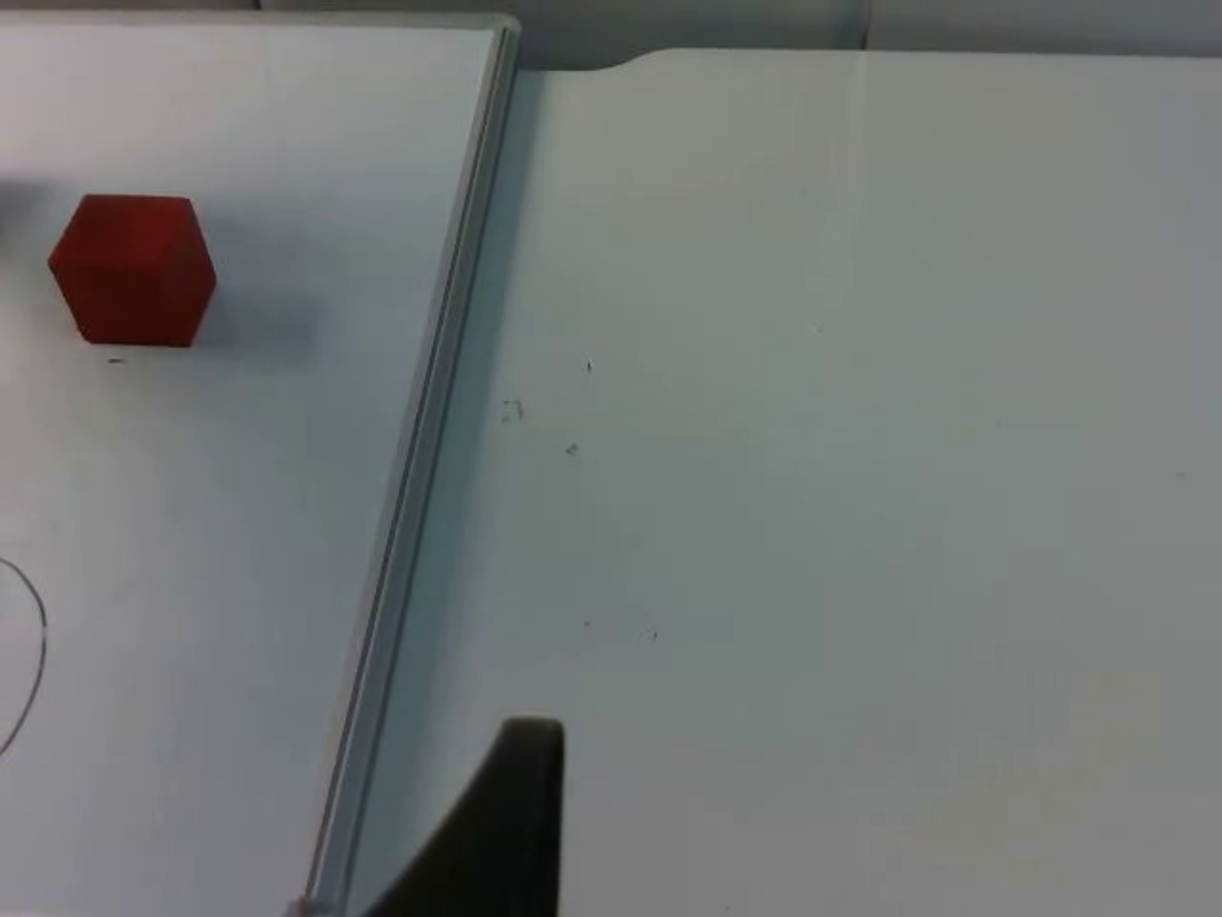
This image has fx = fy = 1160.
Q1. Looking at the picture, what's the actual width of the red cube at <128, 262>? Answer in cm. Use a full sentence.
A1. The width of the red cube at <128, 262> is 7.1 cm.

